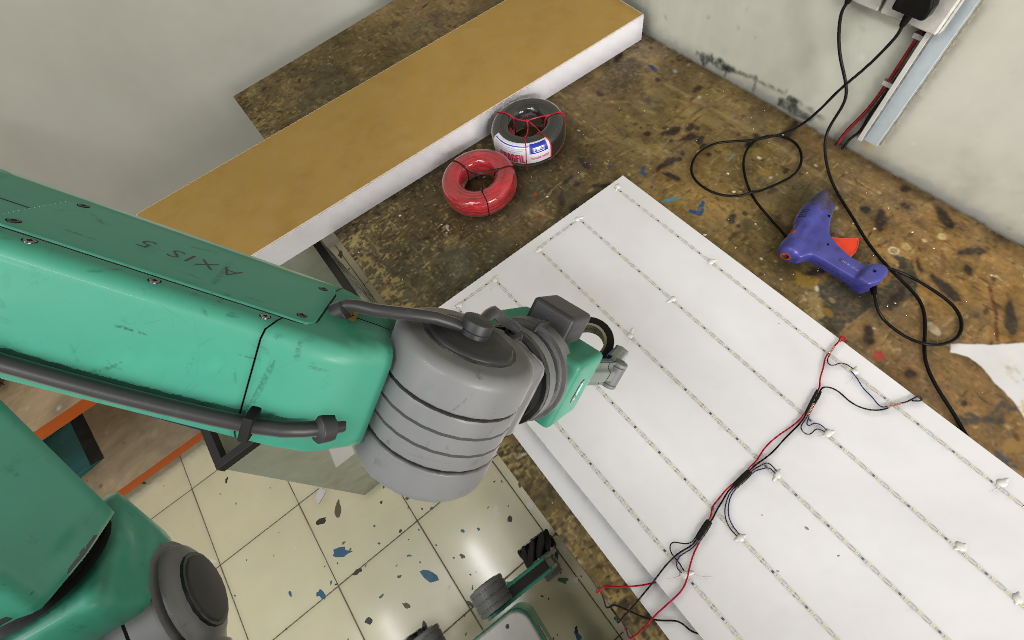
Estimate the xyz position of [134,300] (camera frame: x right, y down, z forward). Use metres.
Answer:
(-0.134, -0.007, 0.162)

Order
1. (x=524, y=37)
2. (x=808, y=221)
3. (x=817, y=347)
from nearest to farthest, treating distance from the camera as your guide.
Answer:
1. (x=817, y=347)
2. (x=808, y=221)
3. (x=524, y=37)

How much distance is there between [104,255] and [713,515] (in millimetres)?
705

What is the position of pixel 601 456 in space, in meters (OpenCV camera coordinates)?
(0.137, 0.209, 0.697)

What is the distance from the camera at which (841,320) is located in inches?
29.26

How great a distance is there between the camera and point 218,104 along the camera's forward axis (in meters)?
1.367

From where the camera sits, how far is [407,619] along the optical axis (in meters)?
1.356

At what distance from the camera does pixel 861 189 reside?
84.0 cm

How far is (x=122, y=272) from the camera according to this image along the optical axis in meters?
0.164

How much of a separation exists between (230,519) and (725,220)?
1.769 metres

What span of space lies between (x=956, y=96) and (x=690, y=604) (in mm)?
849

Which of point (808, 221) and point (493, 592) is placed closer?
point (808, 221)

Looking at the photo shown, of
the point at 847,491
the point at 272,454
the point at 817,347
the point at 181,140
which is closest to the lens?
the point at 847,491

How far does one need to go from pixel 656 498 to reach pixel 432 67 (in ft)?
3.398

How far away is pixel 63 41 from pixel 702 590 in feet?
5.685

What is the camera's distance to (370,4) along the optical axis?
4.707ft

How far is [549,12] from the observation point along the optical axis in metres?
1.105

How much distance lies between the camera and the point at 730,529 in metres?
0.629

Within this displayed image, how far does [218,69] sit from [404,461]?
1.568 meters

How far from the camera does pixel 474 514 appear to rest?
1453 millimetres

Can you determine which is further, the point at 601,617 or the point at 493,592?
the point at 601,617

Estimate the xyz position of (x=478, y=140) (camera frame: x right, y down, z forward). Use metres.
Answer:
(-0.076, -0.409, 1.037)

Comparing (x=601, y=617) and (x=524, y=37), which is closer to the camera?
(x=524, y=37)
